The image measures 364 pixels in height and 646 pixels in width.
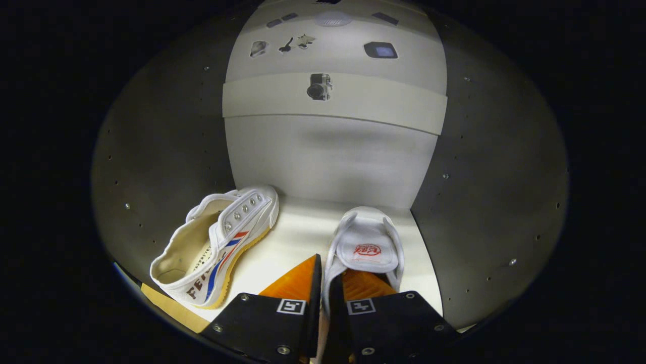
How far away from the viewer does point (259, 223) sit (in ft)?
0.589

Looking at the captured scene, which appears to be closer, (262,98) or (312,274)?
(312,274)

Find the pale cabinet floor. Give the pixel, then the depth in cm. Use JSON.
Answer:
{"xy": [295, 243], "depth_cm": 20.1}

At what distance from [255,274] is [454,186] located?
255 mm

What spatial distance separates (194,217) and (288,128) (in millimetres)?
173

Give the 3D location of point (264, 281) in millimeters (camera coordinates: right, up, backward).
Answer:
(-68, -115, -143)

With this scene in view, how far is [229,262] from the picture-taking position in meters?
0.121

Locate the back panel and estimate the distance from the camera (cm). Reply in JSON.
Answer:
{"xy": [327, 156], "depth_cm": 22.9}

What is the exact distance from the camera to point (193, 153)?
0.164m

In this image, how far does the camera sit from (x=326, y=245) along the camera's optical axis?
0.201m

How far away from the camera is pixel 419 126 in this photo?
18.5 centimetres

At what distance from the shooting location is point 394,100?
0.172 m

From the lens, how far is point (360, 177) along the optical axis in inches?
9.51

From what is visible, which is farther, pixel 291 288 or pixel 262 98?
pixel 262 98

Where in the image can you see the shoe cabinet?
(166, 152)

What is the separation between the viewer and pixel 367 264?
11.1 cm

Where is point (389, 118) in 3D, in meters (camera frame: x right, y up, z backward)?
(0.080, 0.104, -0.187)

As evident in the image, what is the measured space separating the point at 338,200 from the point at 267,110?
195 millimetres

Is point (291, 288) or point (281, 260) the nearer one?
point (291, 288)

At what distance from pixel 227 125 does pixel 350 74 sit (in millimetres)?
203
